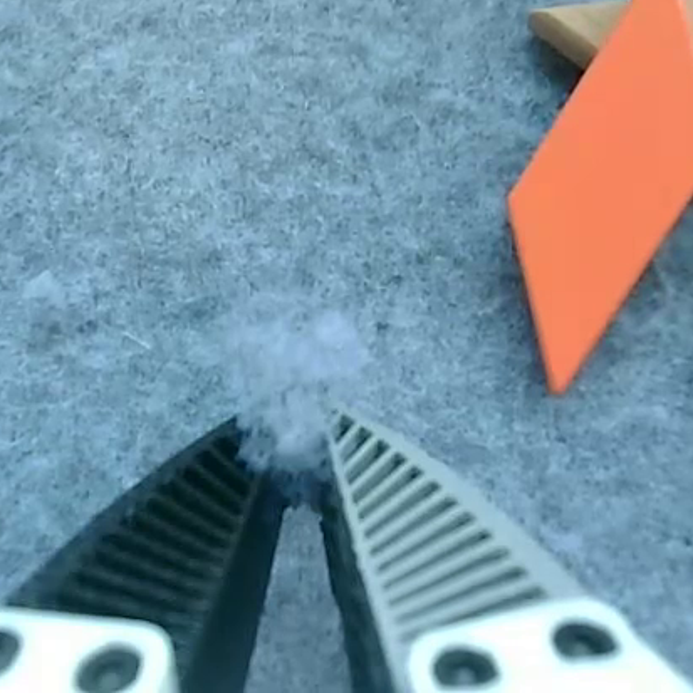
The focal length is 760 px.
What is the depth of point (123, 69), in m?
0.140
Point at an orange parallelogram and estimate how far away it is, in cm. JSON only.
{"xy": [616, 171], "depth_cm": 11.6}
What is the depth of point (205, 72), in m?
0.139
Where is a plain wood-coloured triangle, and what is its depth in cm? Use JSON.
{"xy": [589, 31], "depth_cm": 12.7}
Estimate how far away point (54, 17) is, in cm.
14.3
